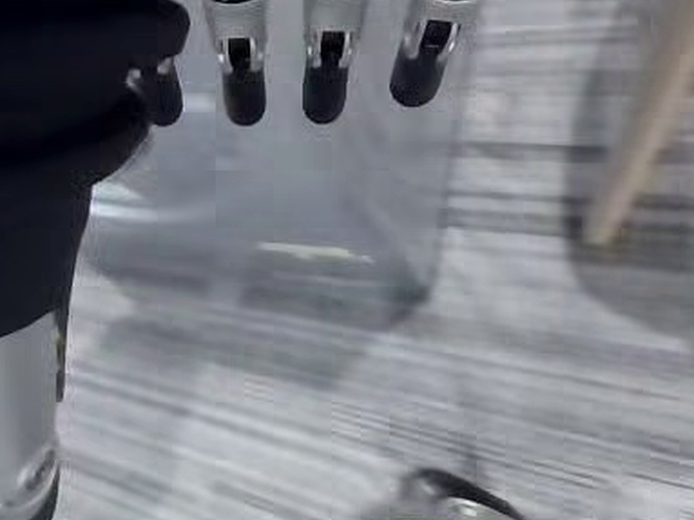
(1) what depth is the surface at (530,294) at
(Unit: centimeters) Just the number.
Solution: 61.4
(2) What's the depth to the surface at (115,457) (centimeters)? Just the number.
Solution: 68.7
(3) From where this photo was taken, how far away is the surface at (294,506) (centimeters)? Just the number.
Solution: 61.8
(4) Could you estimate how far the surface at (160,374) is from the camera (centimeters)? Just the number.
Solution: 70.2
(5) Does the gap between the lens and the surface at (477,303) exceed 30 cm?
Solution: yes
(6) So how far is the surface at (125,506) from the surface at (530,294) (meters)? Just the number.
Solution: 0.536
